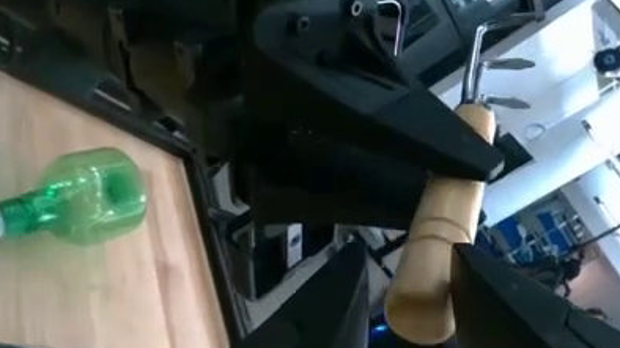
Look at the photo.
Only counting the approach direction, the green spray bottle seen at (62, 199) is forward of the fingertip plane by 12.2 inches.
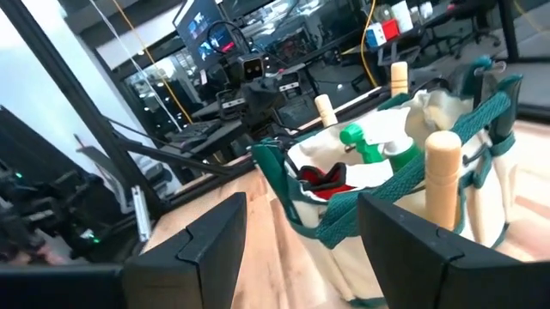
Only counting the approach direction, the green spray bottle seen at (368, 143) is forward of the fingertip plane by 4.8 inches.
